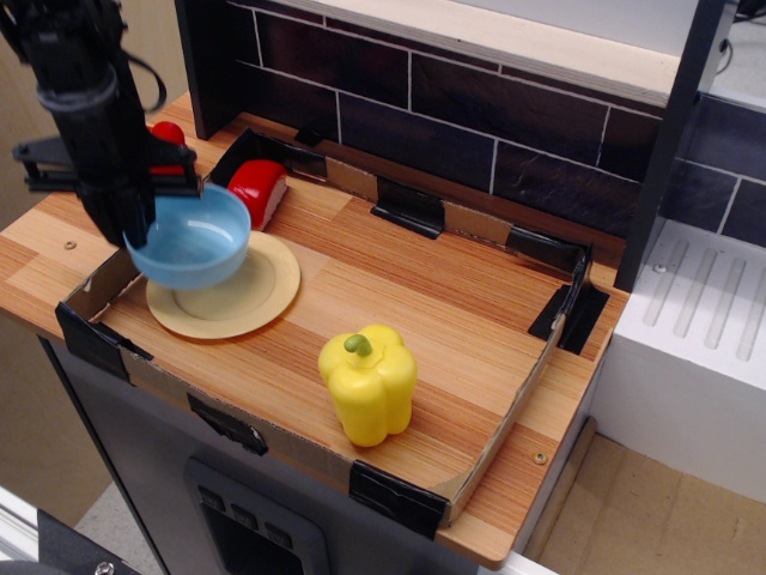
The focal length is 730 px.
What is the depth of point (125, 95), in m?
0.389
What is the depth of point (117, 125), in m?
0.381
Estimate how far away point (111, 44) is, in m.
0.353
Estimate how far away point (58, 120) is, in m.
0.370
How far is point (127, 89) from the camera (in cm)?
39.2
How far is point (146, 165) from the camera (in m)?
0.394
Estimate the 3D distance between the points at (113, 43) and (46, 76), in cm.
3.5
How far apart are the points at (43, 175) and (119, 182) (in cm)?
4.5
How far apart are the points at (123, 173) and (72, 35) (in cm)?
9.7
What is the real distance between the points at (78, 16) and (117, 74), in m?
0.035
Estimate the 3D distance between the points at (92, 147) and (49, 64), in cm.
5.1
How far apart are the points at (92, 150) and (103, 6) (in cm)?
7.6
